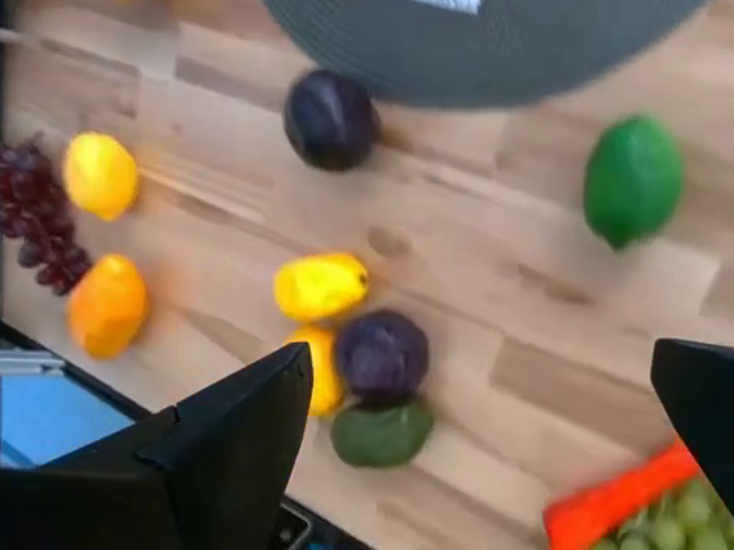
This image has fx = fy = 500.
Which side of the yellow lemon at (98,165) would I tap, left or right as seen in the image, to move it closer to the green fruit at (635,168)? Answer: Left
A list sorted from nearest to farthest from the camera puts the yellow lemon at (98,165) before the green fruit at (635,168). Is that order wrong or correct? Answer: Wrong
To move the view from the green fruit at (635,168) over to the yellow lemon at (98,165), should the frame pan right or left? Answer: Left
